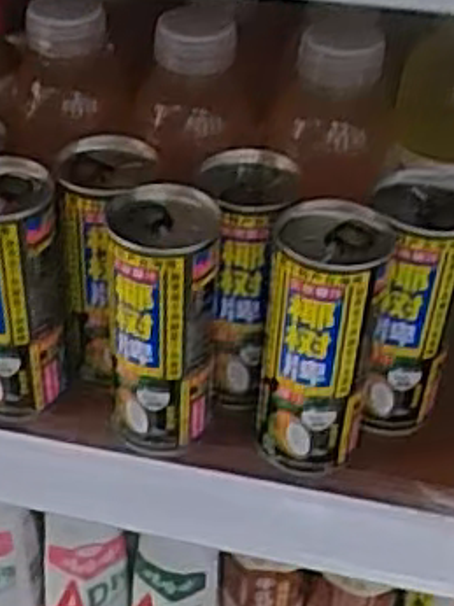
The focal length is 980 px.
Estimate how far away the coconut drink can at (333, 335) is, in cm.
47.5
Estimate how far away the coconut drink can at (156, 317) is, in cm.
48.5
